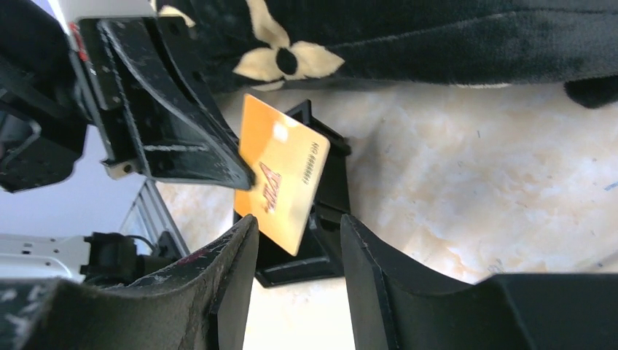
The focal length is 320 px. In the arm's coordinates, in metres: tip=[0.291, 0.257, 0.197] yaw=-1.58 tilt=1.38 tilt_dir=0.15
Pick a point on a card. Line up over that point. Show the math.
Card: pixel (280, 175)
Where the gripper would land: (435, 271)
Gap right in the picture ≈ -0.015 m
Gap up in the picture ≈ 0.029 m
Picture right, in the arm's axes = (cos(yaw), sin(yaw)) = (cos(-1.58), sin(-1.58)) = (-0.009, -1.000)
Picture up, in the arm's axes = (-sin(yaw), cos(yaw)) = (1.000, -0.009)
Move = gap right × picture right + gap up × picture up = -0.015 × (-0.009, -1.000) + 0.029 × (1.000, -0.009) = (0.029, 0.015) m
New position = tip + move = (0.291, 0.257) + (0.029, 0.015) = (0.320, 0.272) m
Length of the move = √(0.029² + 0.015²) = 0.033 m
Lined up before moving (within 0.02 m)? 0.033 ≥ 0.02, so no
